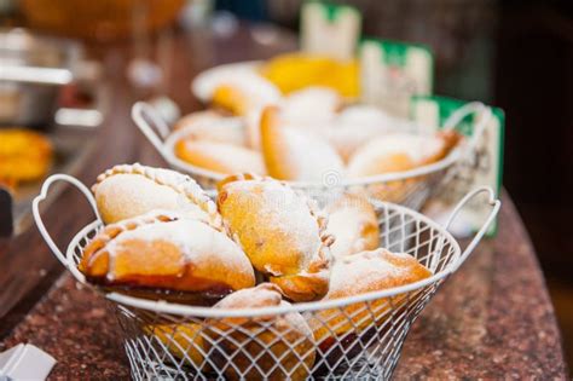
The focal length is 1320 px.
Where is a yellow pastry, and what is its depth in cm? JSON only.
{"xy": [167, 259], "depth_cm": 75.8}
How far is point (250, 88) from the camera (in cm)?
130.3
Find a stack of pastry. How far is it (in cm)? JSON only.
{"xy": [299, 133], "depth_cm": 104.2}
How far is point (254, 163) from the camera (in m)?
1.061
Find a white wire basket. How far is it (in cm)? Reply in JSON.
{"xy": [335, 182], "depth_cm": 98.2}
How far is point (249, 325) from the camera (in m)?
0.764
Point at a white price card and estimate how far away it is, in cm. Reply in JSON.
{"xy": [476, 161], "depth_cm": 114.6}
